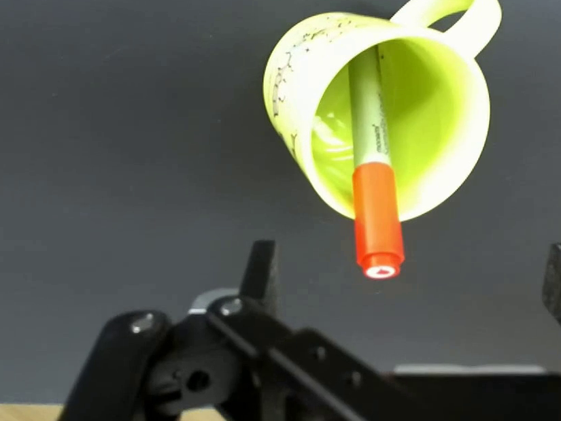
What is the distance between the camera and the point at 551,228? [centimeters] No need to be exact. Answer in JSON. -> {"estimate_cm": 37}
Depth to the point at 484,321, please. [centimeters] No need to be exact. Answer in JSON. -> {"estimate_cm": 40}
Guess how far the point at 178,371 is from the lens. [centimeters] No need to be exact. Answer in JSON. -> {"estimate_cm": 11}
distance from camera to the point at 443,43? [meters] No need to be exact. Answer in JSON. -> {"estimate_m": 0.20}
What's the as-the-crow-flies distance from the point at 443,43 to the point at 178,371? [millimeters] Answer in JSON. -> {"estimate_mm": 158}
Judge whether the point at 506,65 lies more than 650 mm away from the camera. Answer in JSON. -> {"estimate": false}
